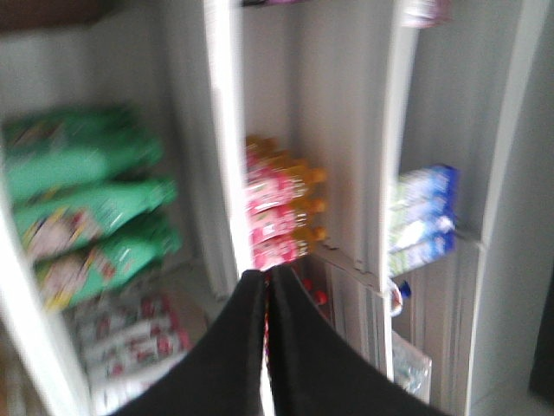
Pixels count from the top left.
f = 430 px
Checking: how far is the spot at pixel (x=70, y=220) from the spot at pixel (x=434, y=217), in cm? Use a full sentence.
Measured in 3D, the distance from the spot at pixel (x=70, y=220) to the spot at pixel (x=434, y=217) is 67.2 centimetres.

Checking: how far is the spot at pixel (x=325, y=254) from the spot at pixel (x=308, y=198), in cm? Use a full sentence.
Measured in 3D, the distance from the spot at pixel (x=325, y=254) to the spot at pixel (x=308, y=198) is 12.5 centimetres.

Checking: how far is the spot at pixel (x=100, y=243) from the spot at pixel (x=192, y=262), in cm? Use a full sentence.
Measured in 3D, the distance from the spot at pixel (x=100, y=243) to the spot at pixel (x=192, y=262) is 43.5 centimetres.

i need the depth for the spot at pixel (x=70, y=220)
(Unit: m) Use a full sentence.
The camera sees the spot at pixel (x=70, y=220) at a depth of 0.508 metres.

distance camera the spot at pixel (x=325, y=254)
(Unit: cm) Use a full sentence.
From the viewpoint of this photo, the spot at pixel (x=325, y=254) is 84.9 centimetres away.

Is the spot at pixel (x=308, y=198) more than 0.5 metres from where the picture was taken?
yep

